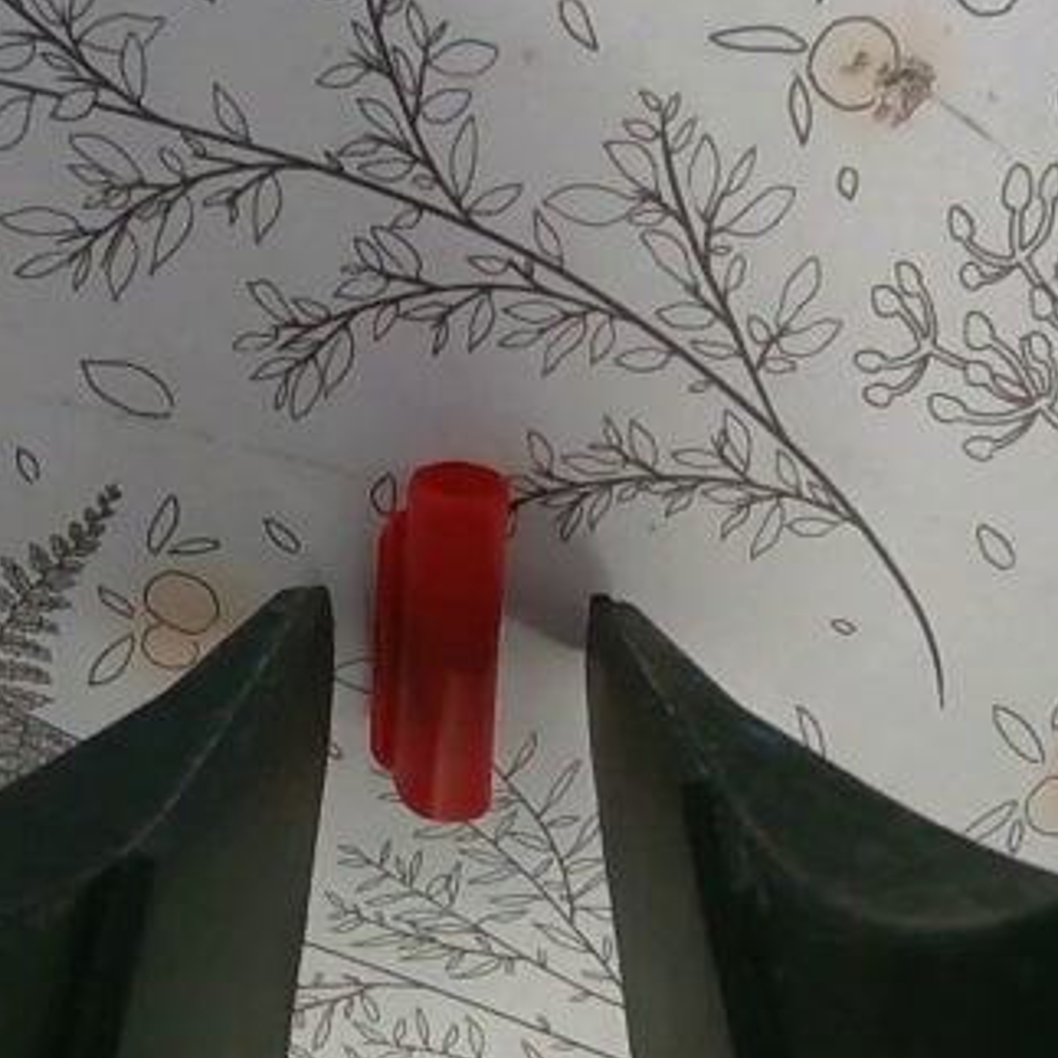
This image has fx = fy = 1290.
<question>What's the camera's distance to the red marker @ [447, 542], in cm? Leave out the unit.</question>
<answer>13.7</answer>
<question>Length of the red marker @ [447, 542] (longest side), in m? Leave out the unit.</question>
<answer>0.041</answer>
